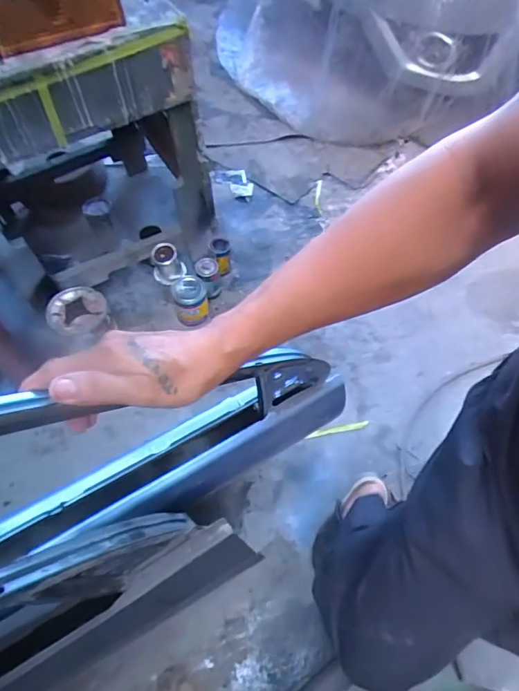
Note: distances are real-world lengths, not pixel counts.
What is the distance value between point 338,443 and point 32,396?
3.430 feet

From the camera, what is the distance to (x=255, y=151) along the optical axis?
189.5 cm

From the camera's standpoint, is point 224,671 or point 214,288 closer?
point 224,671

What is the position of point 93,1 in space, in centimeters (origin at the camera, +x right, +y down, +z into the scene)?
(-31.3, -65.0, 88.8)

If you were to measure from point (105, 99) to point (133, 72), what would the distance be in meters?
0.078

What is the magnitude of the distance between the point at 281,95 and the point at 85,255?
1.057m

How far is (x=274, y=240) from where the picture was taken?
166.8cm

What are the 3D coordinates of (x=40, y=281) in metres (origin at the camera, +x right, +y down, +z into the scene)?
(-0.597, -0.175, 1.283)

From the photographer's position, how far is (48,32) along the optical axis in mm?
876

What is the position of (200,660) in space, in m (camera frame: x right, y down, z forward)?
(-0.135, 0.718, 1.071)

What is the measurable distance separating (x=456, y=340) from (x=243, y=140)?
45.34 inches

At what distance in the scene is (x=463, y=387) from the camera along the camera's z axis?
4.448ft

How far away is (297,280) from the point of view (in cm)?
37.4

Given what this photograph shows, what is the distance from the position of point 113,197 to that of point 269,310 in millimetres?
1648

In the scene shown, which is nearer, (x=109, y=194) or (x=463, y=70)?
(x=463, y=70)

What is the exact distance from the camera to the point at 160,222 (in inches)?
76.37

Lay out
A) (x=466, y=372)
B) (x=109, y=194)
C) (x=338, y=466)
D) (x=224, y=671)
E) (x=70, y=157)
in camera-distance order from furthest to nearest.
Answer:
1. (x=109, y=194)
2. (x=70, y=157)
3. (x=466, y=372)
4. (x=338, y=466)
5. (x=224, y=671)

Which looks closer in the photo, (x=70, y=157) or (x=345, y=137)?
(x=70, y=157)

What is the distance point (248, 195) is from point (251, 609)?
136.0cm

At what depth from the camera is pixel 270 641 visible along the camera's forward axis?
1.072 metres

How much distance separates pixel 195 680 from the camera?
1.050 meters

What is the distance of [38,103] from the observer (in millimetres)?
909

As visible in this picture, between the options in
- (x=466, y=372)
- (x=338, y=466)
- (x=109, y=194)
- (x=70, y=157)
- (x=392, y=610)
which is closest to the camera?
(x=392, y=610)
